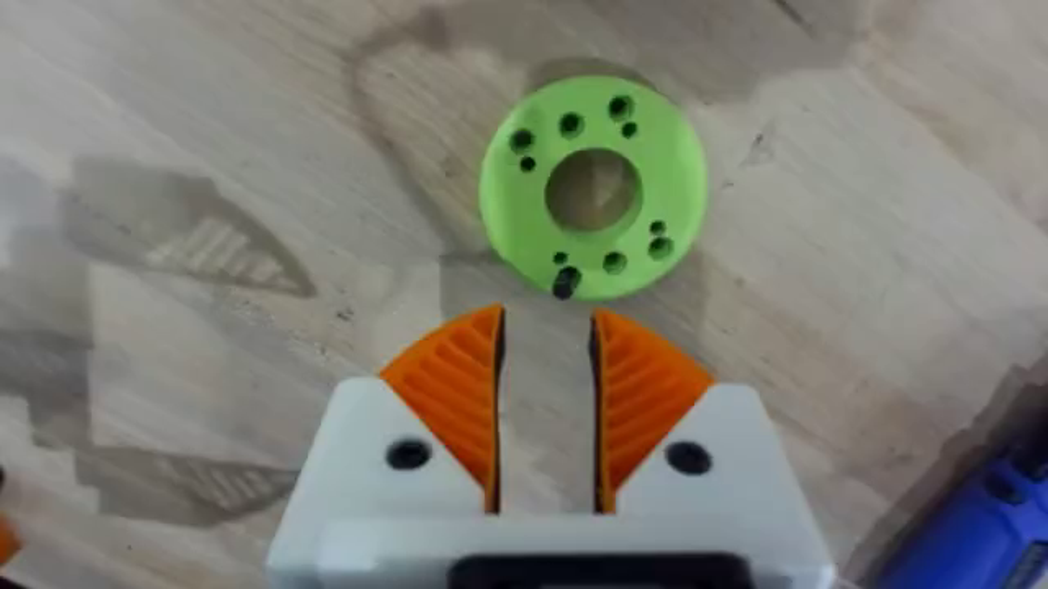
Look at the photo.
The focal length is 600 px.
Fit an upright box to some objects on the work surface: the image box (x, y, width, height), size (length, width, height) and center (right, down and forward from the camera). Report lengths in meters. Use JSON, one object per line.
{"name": "green round disc", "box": [480, 77, 227, 222], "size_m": [0.086, 0.083, 0.021], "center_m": [0.027, -0.042, 0.239]}

